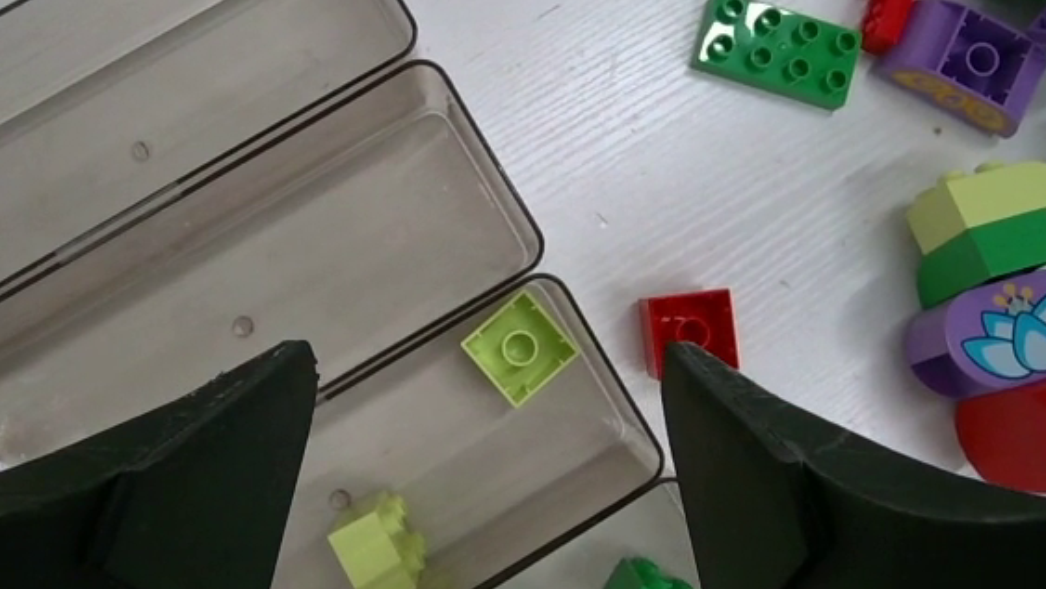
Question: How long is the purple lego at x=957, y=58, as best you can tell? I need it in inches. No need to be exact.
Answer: 2

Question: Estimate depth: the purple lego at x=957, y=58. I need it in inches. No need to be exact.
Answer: 11

